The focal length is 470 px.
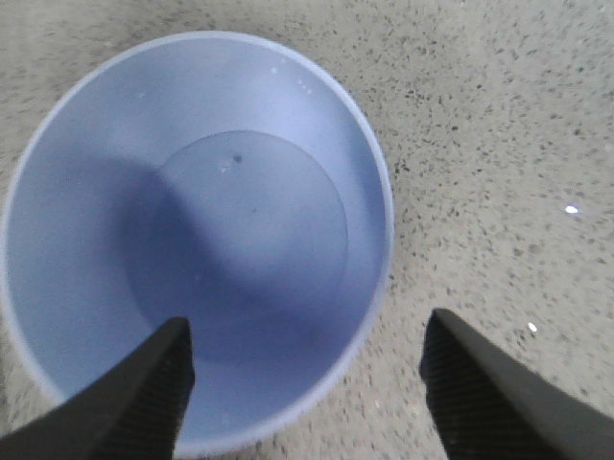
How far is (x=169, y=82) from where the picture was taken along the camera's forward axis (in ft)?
0.69

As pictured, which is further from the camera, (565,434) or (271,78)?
(271,78)

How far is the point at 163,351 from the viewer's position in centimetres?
9.4

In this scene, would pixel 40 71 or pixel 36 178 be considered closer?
pixel 36 178

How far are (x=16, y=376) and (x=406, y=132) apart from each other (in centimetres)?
23.9

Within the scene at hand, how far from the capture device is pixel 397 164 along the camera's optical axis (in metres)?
0.23

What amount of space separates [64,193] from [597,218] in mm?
235

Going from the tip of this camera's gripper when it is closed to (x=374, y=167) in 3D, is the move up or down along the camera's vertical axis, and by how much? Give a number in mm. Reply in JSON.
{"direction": "up", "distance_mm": 52}

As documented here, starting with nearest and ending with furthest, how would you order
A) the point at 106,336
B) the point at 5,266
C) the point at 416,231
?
the point at 5,266 < the point at 106,336 < the point at 416,231

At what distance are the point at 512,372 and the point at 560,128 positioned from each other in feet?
0.58

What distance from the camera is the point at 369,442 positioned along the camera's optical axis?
0.21m

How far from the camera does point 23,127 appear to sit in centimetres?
27.4

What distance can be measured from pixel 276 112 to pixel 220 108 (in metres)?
0.03

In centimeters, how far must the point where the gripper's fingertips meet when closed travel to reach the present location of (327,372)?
4.1

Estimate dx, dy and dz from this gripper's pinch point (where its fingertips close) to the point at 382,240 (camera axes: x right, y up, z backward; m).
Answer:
(0.026, 0.024, -0.055)

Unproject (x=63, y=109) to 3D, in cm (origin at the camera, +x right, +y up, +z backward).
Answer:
(-10.0, 4.5, -19.1)

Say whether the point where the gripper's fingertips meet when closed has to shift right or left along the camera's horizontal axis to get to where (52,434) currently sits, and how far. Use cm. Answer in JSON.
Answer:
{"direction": "left", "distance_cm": 3.8}

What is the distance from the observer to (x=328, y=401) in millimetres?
219

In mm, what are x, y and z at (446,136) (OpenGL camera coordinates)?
(67, 41, -233)

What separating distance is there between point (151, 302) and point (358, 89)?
14.9 cm

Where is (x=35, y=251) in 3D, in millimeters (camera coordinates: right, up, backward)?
(-110, -13, -189)

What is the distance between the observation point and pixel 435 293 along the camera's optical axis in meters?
0.22

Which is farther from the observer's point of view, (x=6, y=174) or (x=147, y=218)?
(x=6, y=174)

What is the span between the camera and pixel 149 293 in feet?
0.74

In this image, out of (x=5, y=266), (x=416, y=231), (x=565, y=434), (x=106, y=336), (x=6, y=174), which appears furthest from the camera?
(x=6, y=174)

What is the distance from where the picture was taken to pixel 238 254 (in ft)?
0.75

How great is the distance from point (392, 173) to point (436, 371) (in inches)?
5.52
